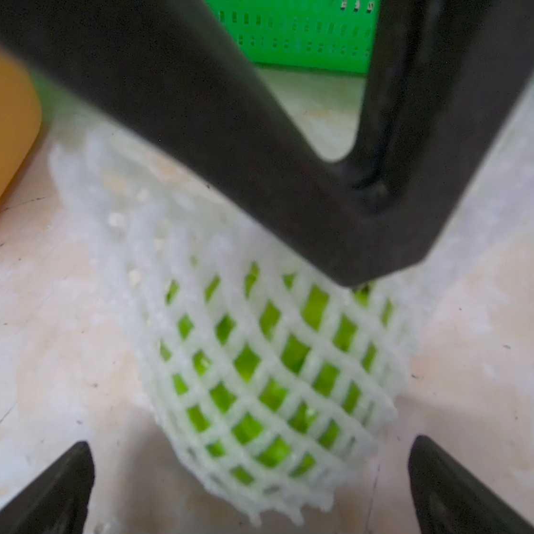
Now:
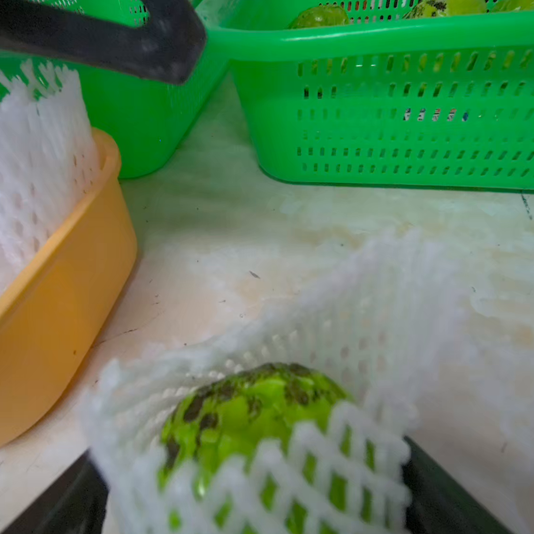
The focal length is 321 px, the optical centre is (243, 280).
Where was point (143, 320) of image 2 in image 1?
[52, 189]
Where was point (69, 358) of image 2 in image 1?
out of view
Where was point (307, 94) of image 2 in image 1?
out of view
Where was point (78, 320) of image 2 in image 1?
out of view
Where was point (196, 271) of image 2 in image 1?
[111, 144]
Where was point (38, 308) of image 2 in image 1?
out of view
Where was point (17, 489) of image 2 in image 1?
out of view
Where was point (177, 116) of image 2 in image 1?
out of view
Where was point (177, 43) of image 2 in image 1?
moved
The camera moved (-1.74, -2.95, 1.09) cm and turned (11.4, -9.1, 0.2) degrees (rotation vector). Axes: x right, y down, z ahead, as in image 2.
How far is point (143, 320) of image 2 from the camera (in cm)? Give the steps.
In image 1: (52, 189)
Lens distortion: small, but non-square pixels can throw off triangulation
Estimated depth ~ 17.7 cm
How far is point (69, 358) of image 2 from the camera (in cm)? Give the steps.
In image 1: out of view, so can't triangulate
Estimated depth ~ 14.5 cm
